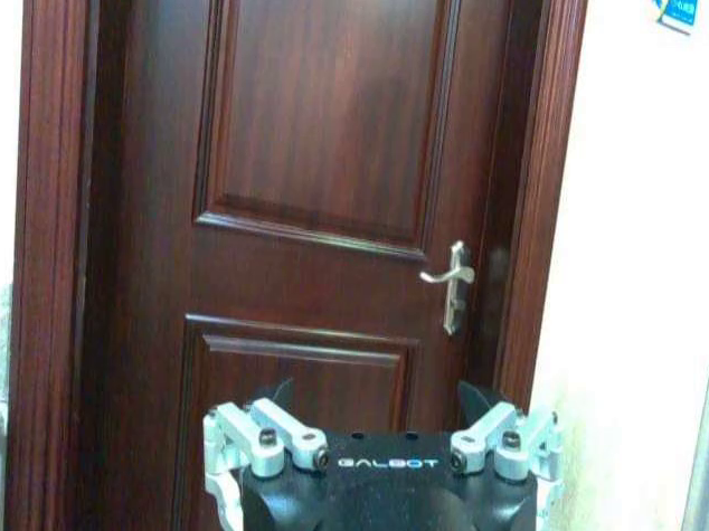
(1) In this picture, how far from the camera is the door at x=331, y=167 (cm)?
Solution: Estimated at 67.7 cm.
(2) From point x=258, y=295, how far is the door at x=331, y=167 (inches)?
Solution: Straight line: 8.8 in.
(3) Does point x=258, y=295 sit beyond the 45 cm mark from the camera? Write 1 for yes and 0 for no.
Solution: 1
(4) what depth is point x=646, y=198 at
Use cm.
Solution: The depth is 73.4 cm.
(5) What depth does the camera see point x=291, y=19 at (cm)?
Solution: Roughly 63.9 cm from the viewpoint.
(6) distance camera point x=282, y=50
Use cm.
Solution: 63.9 cm from the camera.
